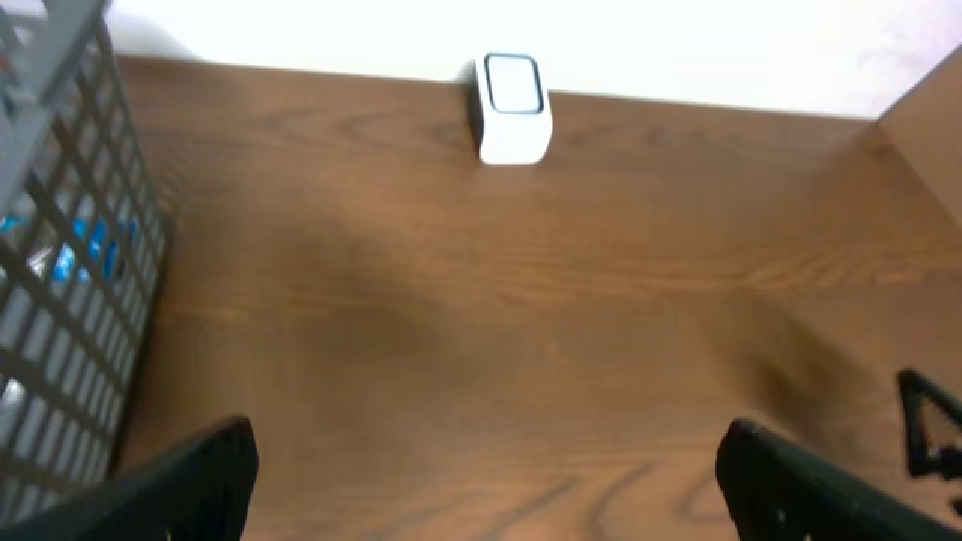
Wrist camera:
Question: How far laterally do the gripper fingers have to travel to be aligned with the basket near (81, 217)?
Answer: Just about 9.3 inches left.

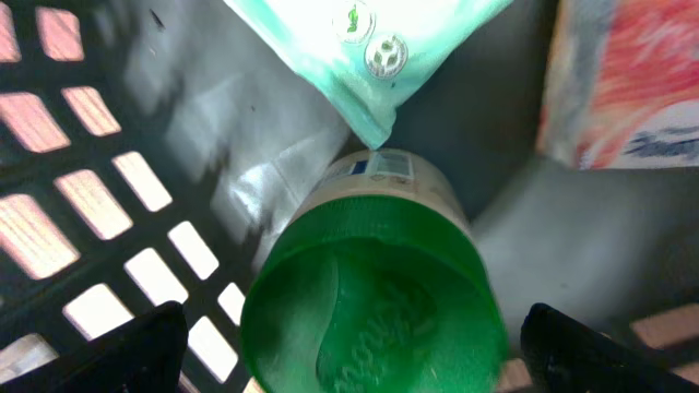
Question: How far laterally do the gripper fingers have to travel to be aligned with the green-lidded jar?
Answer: Just about 0.2 inches right.

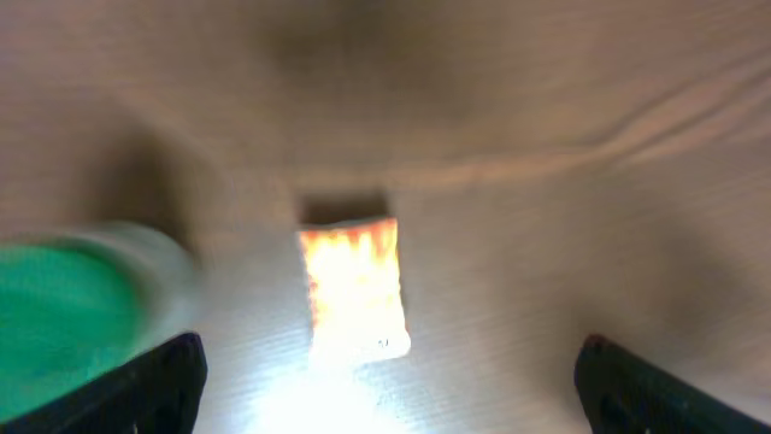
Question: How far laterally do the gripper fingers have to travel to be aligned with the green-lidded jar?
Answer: Just about 3.8 inches left.

